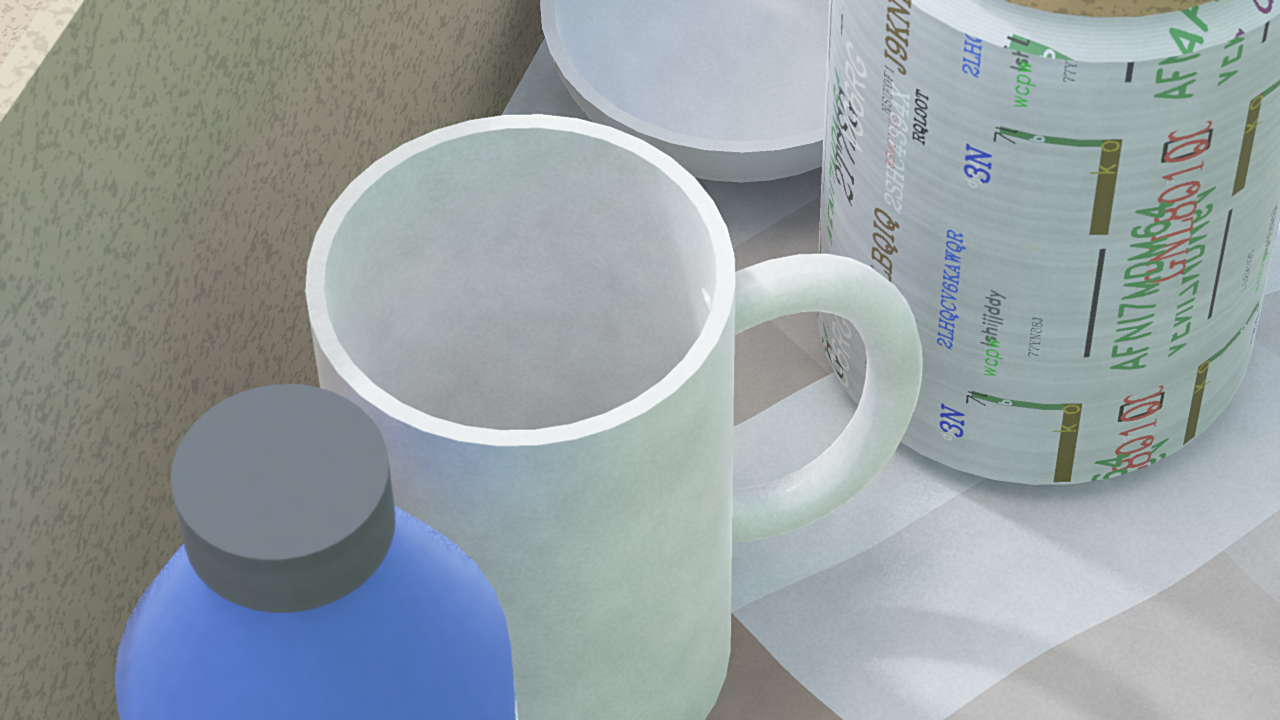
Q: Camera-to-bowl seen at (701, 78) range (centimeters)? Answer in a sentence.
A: I'd say 70.4 centimeters.
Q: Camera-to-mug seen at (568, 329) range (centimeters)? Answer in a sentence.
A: I'd say 59.6 centimeters.
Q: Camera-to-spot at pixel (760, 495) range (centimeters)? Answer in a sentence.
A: I'd say 60.2 centimeters.
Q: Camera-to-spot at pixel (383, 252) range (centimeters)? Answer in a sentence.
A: I'd say 56.1 centimeters.
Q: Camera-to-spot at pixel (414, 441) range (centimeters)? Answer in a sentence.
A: I'd say 51.8 centimeters.
